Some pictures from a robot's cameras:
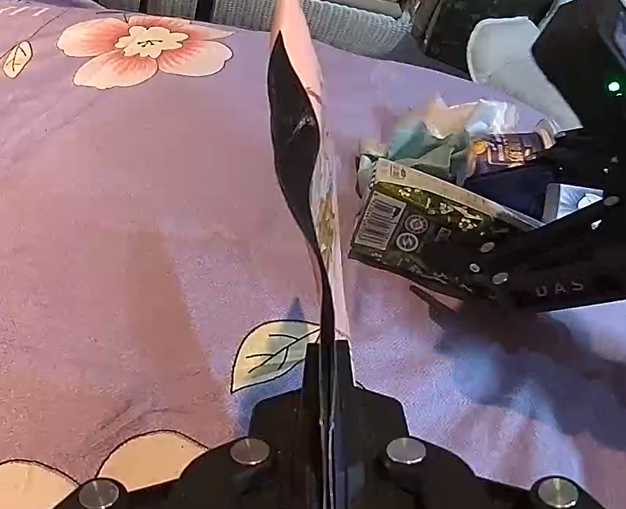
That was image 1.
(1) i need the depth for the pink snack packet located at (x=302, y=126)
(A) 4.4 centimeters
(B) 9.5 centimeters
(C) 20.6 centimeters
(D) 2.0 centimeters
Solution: (B) 9.5 centimeters
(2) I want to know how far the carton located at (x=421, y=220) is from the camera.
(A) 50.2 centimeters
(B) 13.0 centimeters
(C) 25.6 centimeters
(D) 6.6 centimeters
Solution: (C) 25.6 centimeters
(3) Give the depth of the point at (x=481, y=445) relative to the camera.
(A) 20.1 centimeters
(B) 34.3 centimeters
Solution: (A) 20.1 centimeters
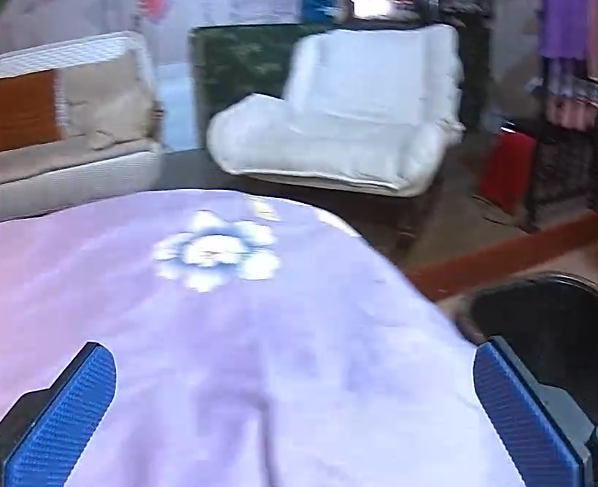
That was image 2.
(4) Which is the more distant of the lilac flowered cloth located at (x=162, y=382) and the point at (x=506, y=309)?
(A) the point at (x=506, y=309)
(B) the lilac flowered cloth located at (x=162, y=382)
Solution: (A) the point at (x=506, y=309)
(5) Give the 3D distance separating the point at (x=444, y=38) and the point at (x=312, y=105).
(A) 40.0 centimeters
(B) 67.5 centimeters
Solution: (B) 67.5 centimeters
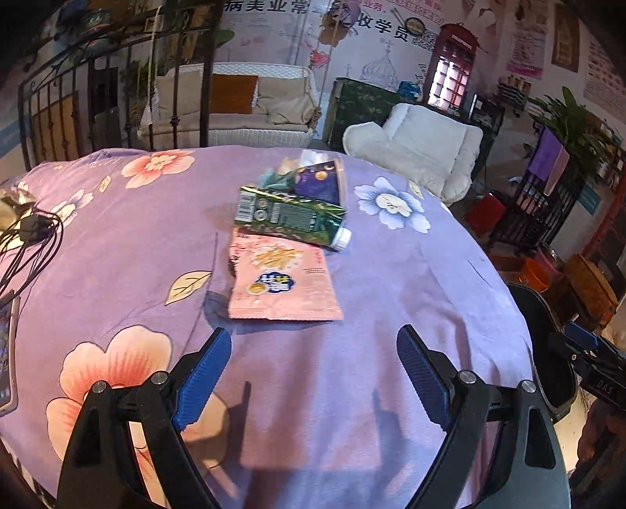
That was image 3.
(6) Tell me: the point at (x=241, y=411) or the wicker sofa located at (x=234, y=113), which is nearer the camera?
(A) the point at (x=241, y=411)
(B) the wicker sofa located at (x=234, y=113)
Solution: (A) the point at (x=241, y=411)
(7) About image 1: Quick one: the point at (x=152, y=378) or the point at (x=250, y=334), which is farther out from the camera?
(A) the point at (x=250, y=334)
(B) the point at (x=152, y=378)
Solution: (A) the point at (x=250, y=334)
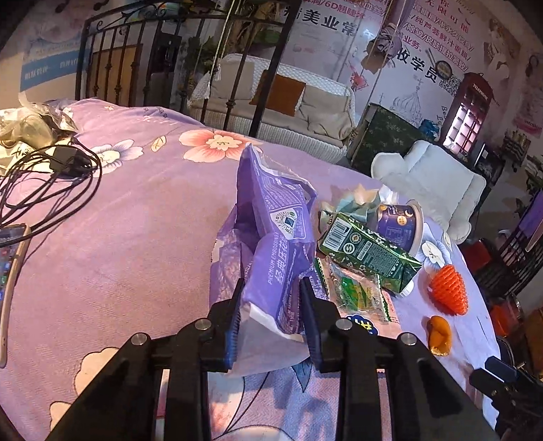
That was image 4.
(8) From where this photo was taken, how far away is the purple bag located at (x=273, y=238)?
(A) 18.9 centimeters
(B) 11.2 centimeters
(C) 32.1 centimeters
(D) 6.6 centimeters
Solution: (B) 11.2 centimeters
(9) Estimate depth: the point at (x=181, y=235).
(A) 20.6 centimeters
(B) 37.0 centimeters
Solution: (A) 20.6 centimeters
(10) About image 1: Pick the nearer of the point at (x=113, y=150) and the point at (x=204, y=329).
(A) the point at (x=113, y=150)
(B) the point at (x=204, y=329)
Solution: (B) the point at (x=204, y=329)
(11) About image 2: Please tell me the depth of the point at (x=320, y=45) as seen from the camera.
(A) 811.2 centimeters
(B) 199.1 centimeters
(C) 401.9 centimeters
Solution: (B) 199.1 centimeters
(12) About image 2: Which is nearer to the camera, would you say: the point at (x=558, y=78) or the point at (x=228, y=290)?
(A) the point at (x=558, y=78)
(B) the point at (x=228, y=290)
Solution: (B) the point at (x=228, y=290)
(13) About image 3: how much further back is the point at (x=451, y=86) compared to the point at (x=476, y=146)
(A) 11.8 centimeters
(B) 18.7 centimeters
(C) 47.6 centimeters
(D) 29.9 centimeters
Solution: (C) 47.6 centimeters
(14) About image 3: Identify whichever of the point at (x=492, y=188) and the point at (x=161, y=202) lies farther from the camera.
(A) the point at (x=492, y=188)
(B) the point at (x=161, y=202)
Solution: (A) the point at (x=492, y=188)
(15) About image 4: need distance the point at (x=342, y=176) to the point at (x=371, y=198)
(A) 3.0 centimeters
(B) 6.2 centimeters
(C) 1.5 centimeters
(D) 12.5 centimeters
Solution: (D) 12.5 centimeters
